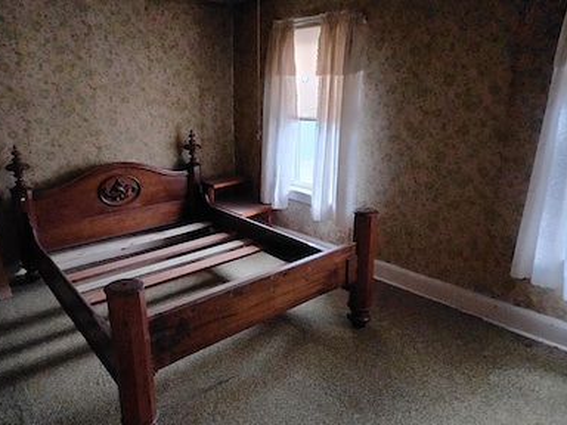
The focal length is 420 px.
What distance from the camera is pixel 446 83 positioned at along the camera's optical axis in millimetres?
2462

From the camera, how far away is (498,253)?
95.7 inches

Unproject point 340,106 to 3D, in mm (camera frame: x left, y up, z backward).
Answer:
(-365, 704, -2863)

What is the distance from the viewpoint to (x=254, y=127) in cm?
358

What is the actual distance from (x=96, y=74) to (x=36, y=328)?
68.3 inches

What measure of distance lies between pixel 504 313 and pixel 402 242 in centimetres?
70

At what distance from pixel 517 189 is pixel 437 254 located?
0.60 meters

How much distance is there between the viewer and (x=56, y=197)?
2639mm

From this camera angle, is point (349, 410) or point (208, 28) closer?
point (349, 410)

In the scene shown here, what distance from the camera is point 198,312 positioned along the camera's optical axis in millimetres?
1627

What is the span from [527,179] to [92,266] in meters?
2.50

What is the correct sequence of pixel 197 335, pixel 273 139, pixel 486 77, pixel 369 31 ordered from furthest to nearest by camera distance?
pixel 273 139
pixel 369 31
pixel 486 77
pixel 197 335

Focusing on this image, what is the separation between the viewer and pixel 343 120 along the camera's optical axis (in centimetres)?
286

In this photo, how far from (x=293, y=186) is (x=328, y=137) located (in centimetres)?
68

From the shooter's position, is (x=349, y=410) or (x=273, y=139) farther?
(x=273, y=139)

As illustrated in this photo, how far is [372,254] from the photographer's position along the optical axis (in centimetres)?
229

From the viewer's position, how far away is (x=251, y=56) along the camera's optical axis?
136 inches

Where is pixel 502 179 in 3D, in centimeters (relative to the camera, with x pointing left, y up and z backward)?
(-113, 17, -234)

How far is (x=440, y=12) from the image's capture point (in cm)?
242

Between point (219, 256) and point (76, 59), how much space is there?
1673mm

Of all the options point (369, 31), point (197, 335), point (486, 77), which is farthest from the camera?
point (369, 31)

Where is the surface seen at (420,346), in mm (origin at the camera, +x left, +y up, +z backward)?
(-679, -678, -2220)

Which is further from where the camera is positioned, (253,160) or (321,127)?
(253,160)
